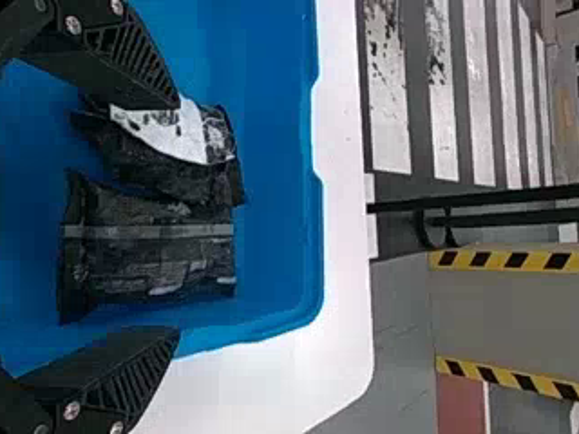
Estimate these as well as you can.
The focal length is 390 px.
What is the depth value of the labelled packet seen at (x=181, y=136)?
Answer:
roughly 10 in
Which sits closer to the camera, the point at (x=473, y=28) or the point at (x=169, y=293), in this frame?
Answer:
the point at (x=169, y=293)
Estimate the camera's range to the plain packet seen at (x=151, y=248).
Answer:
roughly 10 in
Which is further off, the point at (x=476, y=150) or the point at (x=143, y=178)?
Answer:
the point at (x=476, y=150)
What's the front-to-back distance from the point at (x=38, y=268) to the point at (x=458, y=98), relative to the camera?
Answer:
roughly 99 in
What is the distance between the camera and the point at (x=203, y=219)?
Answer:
roughly 11 in
